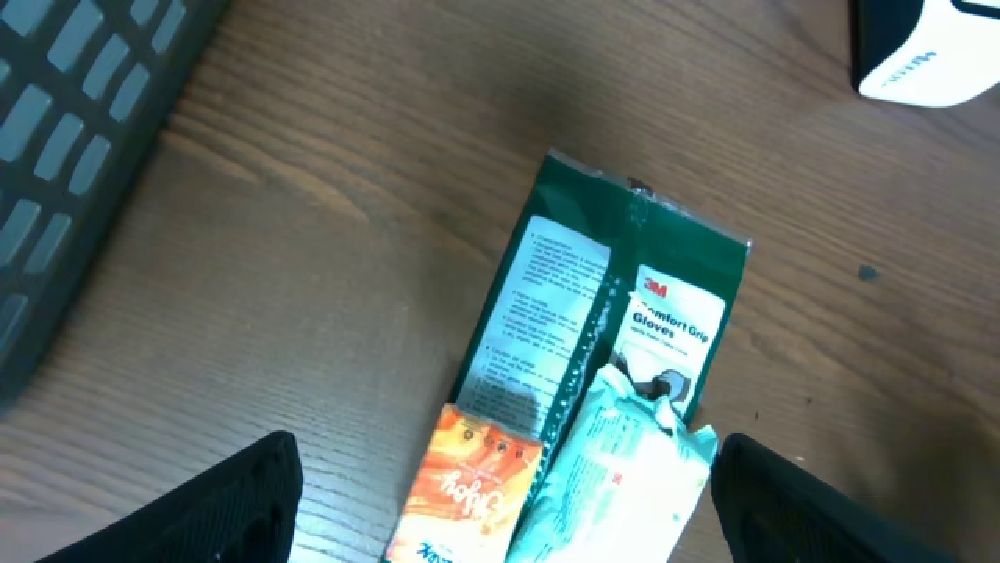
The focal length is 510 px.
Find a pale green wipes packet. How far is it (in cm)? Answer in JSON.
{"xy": [627, 479], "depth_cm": 24.8}
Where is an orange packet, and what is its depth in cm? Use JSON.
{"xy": [480, 460], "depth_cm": 23.4}
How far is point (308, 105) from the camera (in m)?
0.286
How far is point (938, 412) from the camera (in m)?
0.329
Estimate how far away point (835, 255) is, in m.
0.332
